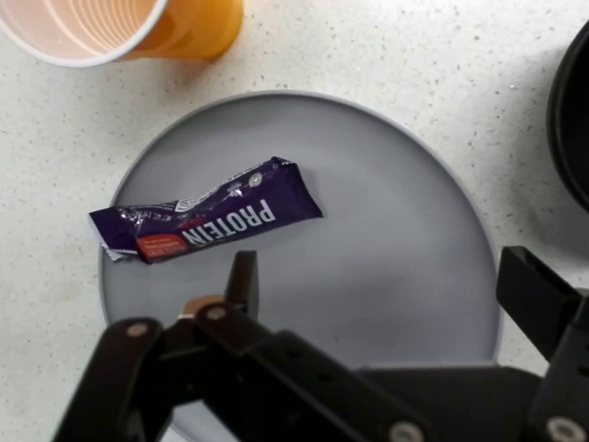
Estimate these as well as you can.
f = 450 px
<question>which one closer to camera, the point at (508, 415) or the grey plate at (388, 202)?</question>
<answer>The point at (508, 415)</answer>
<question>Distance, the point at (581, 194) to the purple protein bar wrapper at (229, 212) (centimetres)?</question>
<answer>About 18.0 cm</answer>
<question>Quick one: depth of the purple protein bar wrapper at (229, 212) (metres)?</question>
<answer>About 0.268 m</answer>
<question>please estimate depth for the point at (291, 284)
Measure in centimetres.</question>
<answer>About 30.1 cm</answer>
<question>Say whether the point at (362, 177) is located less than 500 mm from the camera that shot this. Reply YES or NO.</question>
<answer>YES</answer>
